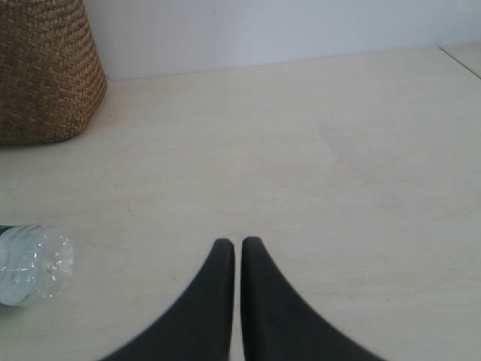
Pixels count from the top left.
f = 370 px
Prompt: Tell me the along-axis distance from the gripper's tips to the bottle. In centimeters, please. Use a full sentence.
Response: Looking down the gripper's axis, the fingertips are behind the bottle by 14.5 cm.

Prompt: Relative to my gripper, is the basket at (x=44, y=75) on the left or the right? Use a full sentence.
Response: To reach the basket, the hand has to go left.

Prompt: Find the left/right offset of the bottle relative to the tips of the gripper. In centimeters, please. Use a full sentence.
Response: Taken left-right from the claw, the bottle is located 15.6 cm to the left.

